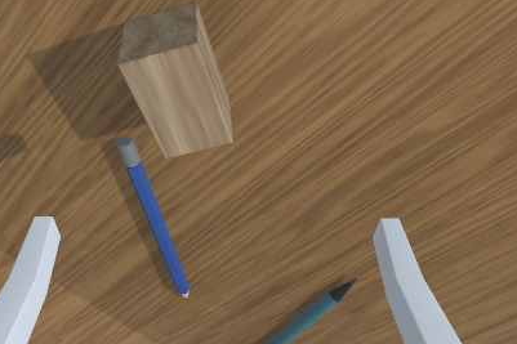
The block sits 0.066 metres from the gripper's fingertips.
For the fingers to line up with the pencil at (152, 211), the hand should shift 0.034 metres to the left.
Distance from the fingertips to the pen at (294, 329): 0.245 metres.
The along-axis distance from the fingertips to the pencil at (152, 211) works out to 0.080 metres.
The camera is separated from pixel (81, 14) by 0.199 metres.
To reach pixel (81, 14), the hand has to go left.
